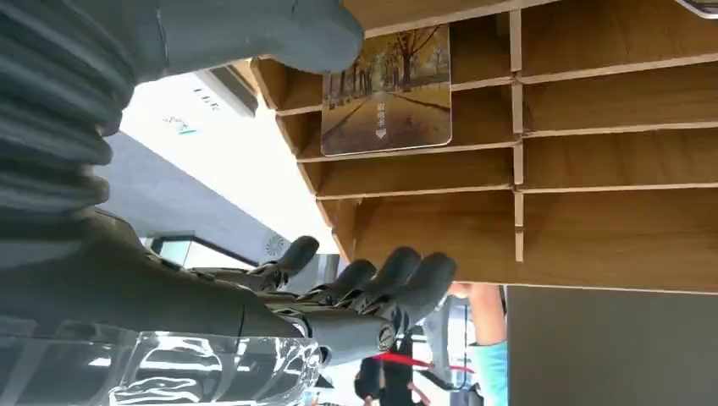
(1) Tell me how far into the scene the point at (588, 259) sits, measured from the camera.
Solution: 0.187 m
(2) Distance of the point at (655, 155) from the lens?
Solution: 0.150 m
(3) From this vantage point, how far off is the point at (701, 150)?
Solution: 0.146 m
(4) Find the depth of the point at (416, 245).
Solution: 0.222 m
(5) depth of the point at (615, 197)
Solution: 0.197 m
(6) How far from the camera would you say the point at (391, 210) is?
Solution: 0.241 m
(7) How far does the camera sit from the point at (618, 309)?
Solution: 0.266 m
